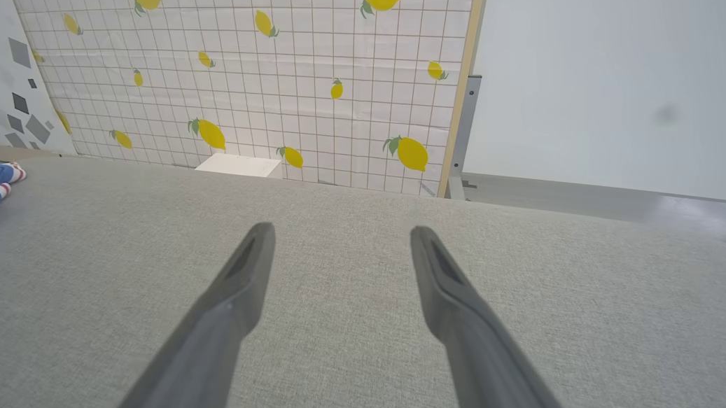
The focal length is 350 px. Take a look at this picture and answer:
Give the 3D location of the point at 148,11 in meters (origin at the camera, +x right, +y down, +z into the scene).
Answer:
(-0.552, -0.499, 0.825)

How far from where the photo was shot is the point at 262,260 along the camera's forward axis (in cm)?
9.2

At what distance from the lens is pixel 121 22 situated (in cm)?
84.9

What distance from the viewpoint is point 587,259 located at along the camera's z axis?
348 mm

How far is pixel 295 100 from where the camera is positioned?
35.31 inches

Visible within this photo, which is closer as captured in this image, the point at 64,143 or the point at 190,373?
the point at 190,373

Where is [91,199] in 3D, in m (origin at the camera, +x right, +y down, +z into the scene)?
(-0.329, -0.006, 0.386)

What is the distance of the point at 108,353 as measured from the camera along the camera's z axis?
0.222 m

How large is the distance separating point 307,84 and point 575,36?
66.5 centimetres

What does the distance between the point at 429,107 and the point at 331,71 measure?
25.5 centimetres

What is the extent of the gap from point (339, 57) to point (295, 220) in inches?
22.94

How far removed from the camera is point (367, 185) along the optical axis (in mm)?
981

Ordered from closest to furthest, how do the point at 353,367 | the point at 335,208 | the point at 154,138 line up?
the point at 353,367 < the point at 335,208 < the point at 154,138

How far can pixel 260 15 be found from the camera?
79.5cm

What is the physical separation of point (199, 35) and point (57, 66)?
1.737ft

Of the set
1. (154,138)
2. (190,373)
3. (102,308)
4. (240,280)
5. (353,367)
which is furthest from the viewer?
(154,138)

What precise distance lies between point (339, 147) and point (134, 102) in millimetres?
645

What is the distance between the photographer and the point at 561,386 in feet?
0.761

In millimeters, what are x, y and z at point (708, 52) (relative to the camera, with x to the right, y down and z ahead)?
(816, -358, 842)

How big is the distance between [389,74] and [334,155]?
261 millimetres

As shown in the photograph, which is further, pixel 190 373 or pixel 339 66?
pixel 339 66

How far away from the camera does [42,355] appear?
21.7cm

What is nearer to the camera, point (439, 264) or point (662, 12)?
point (439, 264)
